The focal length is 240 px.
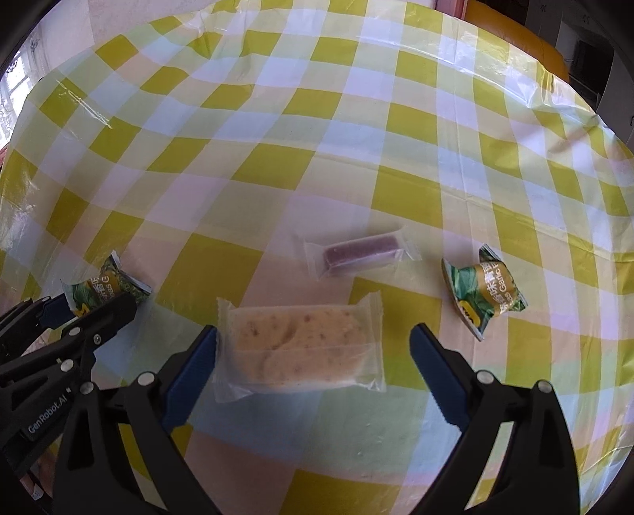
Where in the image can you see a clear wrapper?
(358, 253)

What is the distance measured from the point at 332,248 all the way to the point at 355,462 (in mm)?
118

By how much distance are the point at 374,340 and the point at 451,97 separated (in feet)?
1.008

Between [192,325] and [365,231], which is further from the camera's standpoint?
[365,231]

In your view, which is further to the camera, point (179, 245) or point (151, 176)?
point (151, 176)

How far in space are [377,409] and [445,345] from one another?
5.2 cm

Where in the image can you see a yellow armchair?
(515, 35)

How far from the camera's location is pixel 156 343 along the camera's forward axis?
11.6 centimetres

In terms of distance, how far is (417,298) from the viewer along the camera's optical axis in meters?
0.134

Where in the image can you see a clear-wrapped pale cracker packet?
(300, 349)

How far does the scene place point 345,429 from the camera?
98mm

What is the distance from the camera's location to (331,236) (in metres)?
0.155

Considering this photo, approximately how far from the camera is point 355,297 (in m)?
0.134

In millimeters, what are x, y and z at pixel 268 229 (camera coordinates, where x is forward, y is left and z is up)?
(157, 31, 21)

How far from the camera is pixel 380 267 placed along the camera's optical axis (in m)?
0.144

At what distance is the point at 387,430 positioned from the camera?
0.319 feet

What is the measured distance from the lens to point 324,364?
104 millimetres

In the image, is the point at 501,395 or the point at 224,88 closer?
the point at 501,395

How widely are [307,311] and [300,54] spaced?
0.329 m

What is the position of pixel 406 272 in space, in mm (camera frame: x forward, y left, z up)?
(142, -55, -7)
